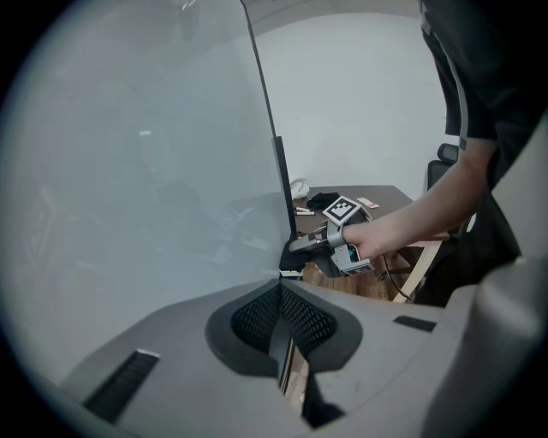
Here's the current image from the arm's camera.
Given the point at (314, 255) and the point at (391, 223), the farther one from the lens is the point at (314, 255).
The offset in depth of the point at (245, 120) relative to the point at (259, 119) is -2.1 inches.
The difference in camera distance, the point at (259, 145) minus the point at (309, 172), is -37.8 inches.
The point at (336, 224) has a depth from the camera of 9.7 inches.
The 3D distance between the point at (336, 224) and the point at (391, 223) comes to 4.3 inches.
